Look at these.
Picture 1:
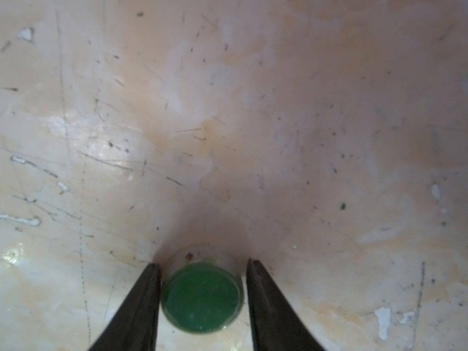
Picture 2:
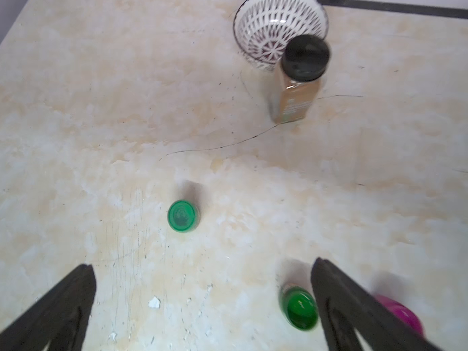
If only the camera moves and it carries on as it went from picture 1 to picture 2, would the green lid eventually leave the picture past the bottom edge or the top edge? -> the top edge
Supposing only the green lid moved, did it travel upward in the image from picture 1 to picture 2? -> yes
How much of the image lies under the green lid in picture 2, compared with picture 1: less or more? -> more
